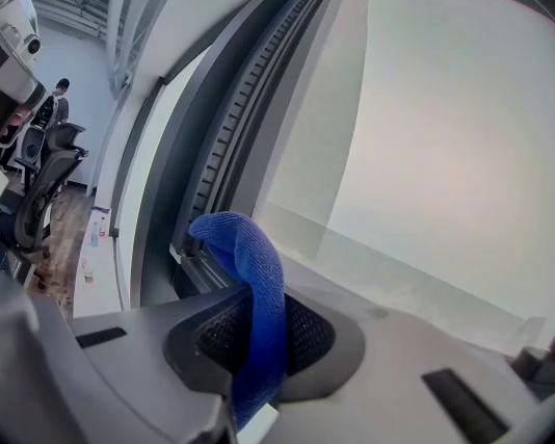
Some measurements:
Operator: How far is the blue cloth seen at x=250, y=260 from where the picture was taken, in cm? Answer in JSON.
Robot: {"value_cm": 9.1}
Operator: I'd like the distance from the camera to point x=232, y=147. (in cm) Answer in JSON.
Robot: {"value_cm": 14.8}
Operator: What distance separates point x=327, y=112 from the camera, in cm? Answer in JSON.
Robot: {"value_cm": 16.3}
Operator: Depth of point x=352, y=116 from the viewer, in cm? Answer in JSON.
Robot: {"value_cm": 14.7}
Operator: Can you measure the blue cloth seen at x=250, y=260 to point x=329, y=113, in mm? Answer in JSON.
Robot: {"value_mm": 186}
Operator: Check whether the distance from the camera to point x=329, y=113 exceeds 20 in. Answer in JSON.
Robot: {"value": false}
